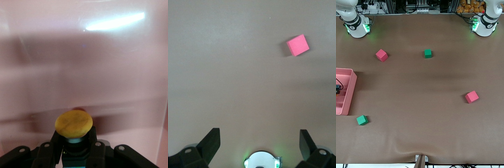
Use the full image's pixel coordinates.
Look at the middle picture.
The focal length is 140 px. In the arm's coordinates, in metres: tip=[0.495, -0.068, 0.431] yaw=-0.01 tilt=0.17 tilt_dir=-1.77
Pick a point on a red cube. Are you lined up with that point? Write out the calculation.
Red cube: pixel (298, 45)
Spot straight below the gripper: (269, 74)
Offset right in the picture: about 0.110 m
Offset up in the picture: about 0.118 m
Picture right, in the arm's axes = (cos(yaw), sin(yaw)) = (cos(-0.01), sin(-0.01)) = (1.000, -0.010)
Picture up, in the arm's axes = (-sin(yaw), cos(yaw)) = (0.010, 1.000)
Move = offset right * picture right + offset up * picture up = 0.110 * (1.000, -0.010) + 0.118 * (0.010, 1.000) = (0.111, 0.117) m
Goal = tip + move = (0.495, -0.068) + (0.111, 0.117) = (0.606, 0.049) m
Length of the move = sqrt(0.111^2 + 0.117^2) = 0.161 m
Lined up (within 0.02 m)? 0.161 >= 0.02, so no
